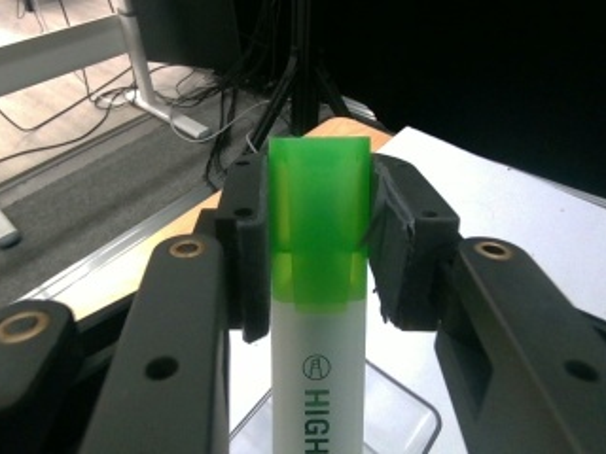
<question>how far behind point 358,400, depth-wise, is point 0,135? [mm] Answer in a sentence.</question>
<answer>Point 0,135 is farther by 1530 millimetres.</answer>
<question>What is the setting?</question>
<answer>It is an indoor workspace with a white-covered wooden table and cables on the floor behind it.</answer>
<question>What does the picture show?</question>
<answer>A black gripper holds a white highlighter with a green cap above a white-topped table.</answer>
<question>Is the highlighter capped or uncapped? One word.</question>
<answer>Capped</answer>
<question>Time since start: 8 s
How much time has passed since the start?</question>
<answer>8 seconds</answer>
